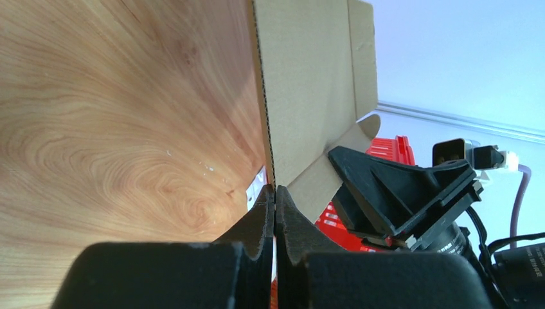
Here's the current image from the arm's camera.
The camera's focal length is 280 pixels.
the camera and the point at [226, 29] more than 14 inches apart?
Nope.
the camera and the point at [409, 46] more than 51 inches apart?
Nope.
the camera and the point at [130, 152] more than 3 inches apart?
Yep.
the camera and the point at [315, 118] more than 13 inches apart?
Nope.
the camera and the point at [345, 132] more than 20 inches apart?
Nope.
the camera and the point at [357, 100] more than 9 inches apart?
Yep.
